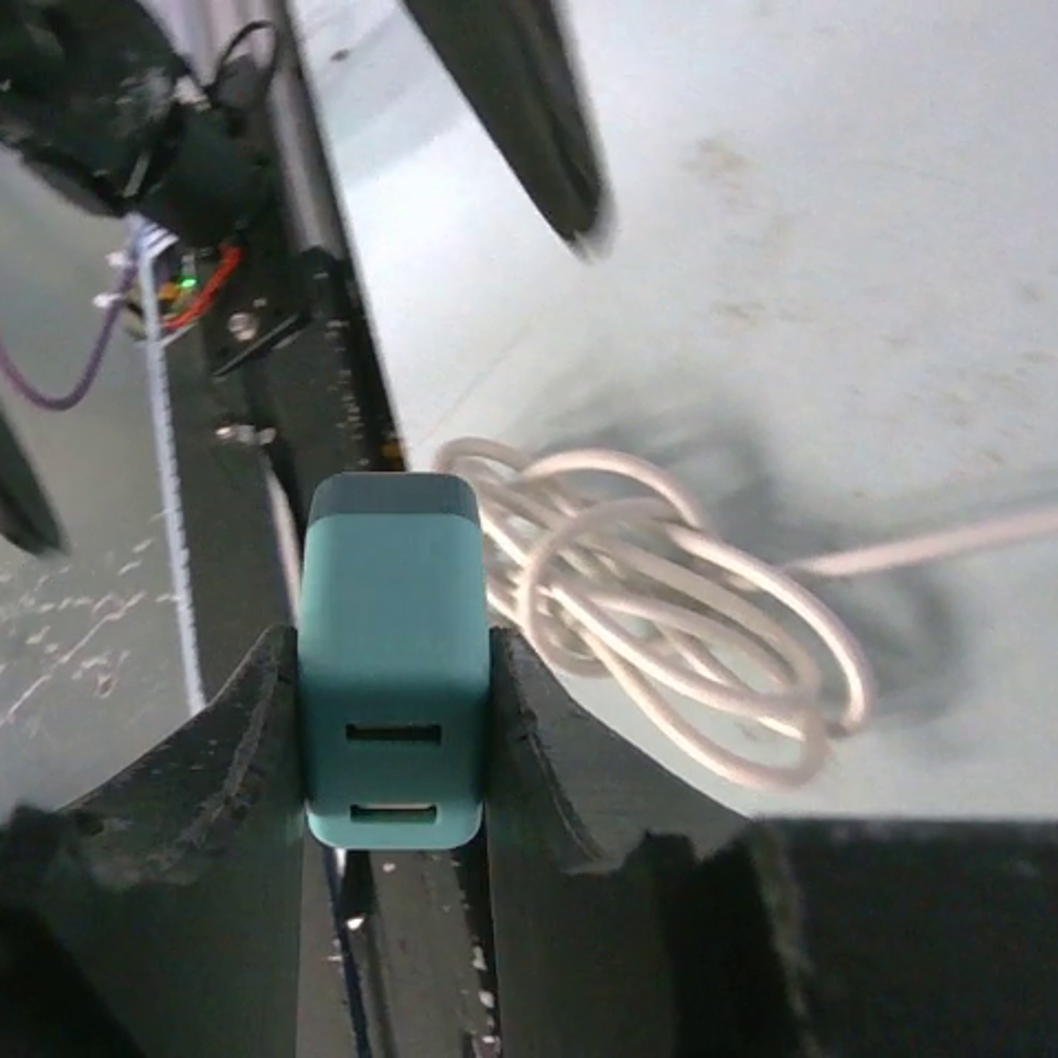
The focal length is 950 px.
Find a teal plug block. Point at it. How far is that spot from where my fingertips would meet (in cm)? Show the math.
Where the fingertips would meet: at (398, 644), depth ≈ 14.9 cm
Teal plug block: at (391, 611), depth ≈ 12.6 cm
Forward = object depth − fingertip depth = 12.6 − 14.9 = -2.3 cm
Right of the fingertips ≈ -0.1 cm
Down from the fingertips ≈ -0.7 cm
Total distance = √(forward² + right² + down²) = √((-2.3)² + (-0.1)² + (-0.7)²) = 2.4 cm
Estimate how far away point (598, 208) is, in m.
0.14
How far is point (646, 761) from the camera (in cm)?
9.1
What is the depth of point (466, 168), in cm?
43.8
